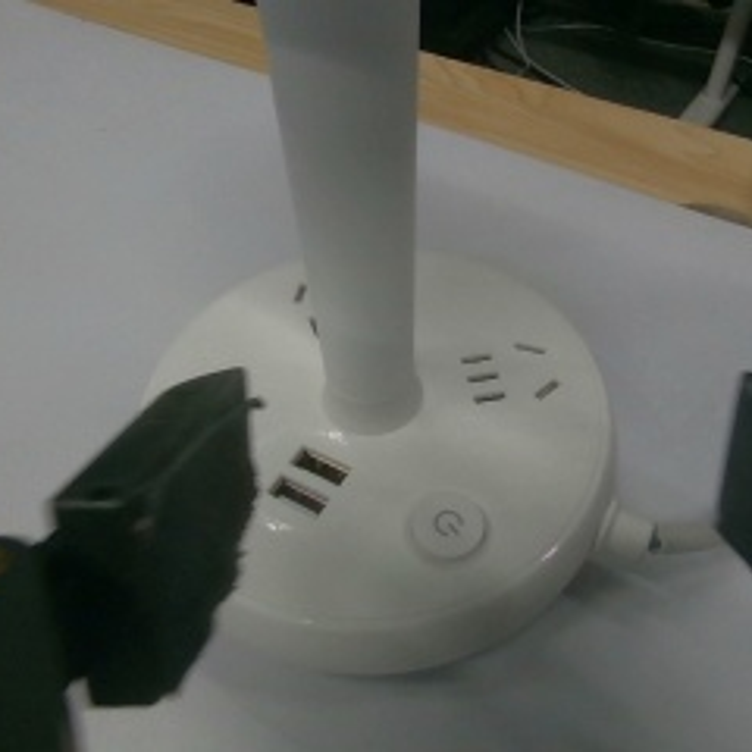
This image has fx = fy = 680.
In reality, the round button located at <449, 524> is 15 mm wide.
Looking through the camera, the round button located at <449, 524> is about 144 mm away.
